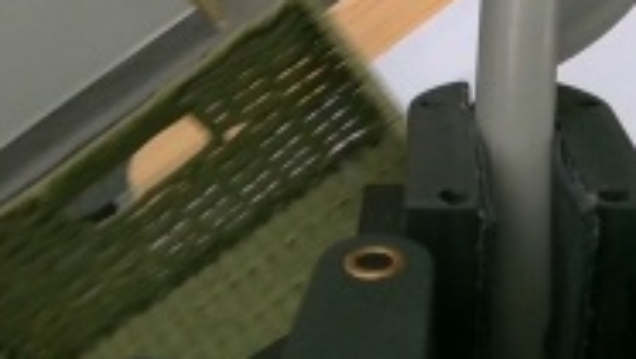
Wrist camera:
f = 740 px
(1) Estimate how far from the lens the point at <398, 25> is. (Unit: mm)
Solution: 508 millimetres
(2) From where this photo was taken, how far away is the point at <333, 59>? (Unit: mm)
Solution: 397 millimetres
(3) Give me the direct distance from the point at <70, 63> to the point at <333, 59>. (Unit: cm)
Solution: 121.8 centimetres
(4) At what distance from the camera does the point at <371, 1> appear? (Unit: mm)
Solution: 535 millimetres
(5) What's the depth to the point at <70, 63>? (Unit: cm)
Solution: 150.2 centimetres
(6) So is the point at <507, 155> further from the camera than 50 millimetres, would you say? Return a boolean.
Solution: true
